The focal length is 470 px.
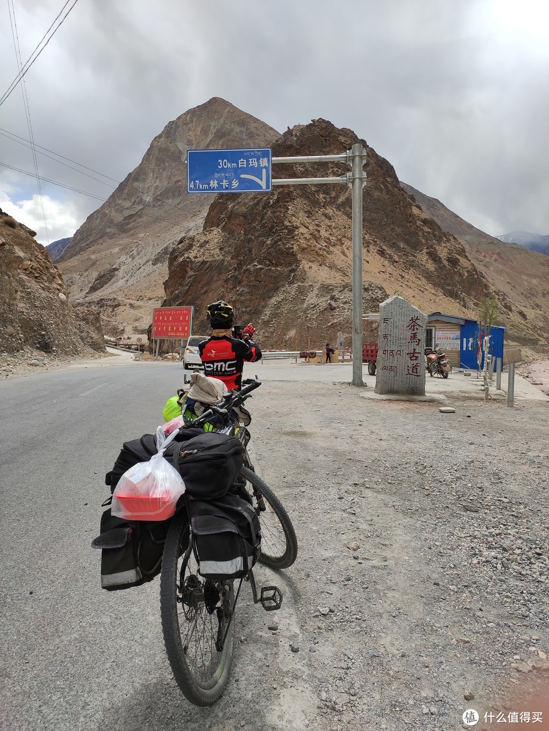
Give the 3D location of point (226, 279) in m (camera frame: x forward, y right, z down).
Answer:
(55.47, -5.65, -10.19)

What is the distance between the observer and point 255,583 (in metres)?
2.75

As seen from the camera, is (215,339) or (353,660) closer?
(353,660)

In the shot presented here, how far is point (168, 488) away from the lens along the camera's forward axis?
180cm

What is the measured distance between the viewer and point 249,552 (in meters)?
1.95

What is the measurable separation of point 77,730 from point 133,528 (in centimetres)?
78

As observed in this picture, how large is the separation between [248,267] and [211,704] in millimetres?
51735

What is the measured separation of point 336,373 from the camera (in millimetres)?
19344

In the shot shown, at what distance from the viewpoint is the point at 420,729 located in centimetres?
181

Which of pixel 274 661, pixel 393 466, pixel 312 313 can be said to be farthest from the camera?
pixel 312 313

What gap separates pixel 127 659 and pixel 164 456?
1.03 metres

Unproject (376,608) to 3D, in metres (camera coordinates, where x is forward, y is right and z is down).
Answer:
(2.61, 0.57, 1.36)

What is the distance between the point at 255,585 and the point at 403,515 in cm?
171

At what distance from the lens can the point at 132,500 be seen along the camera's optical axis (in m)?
1.79

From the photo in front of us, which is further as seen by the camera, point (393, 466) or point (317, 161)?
point (317, 161)

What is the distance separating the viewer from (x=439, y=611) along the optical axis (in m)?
2.58

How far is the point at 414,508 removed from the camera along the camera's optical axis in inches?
159

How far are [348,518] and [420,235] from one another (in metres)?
70.2

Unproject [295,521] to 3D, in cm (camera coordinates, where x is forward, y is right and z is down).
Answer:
(374, 17, 125)

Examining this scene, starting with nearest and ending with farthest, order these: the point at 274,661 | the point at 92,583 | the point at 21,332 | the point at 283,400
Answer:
the point at 274,661 < the point at 92,583 < the point at 283,400 < the point at 21,332

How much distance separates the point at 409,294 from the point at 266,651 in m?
54.1

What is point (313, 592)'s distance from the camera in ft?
9.10
